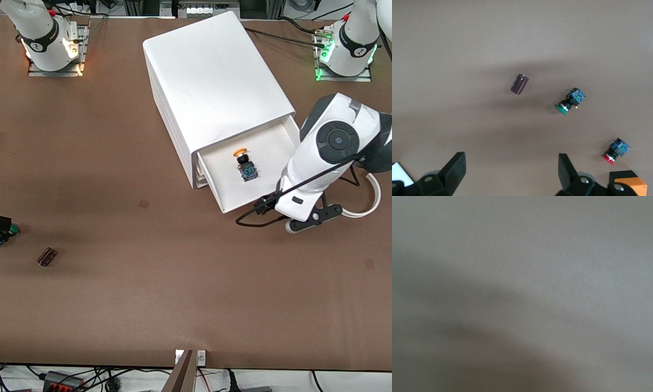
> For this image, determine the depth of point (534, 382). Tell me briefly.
Point (534, 382) appears at a camera distance of 337 mm.
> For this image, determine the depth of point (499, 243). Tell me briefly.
Point (499, 243) appears at a camera distance of 323 mm.
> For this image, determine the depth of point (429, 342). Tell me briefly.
Point (429, 342) appears at a camera distance of 328 mm.
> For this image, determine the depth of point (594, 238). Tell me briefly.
Point (594, 238) appears at a camera distance of 327 mm.
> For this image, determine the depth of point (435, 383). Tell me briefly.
Point (435, 383) appears at a camera distance of 333 mm.
